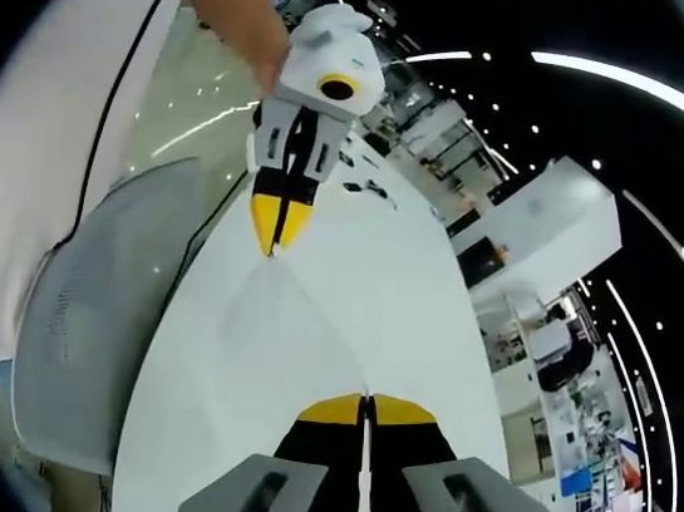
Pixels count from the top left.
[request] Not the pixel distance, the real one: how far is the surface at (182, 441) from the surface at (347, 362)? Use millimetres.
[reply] 354
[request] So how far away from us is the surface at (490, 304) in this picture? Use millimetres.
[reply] 2629
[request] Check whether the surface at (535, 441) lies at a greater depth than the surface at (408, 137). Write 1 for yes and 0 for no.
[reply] 0
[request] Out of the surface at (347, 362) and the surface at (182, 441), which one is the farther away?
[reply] surface at (347, 362)
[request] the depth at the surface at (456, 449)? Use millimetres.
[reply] 540
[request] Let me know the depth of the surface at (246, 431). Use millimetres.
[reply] 300
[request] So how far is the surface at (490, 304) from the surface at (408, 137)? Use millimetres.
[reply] 4427
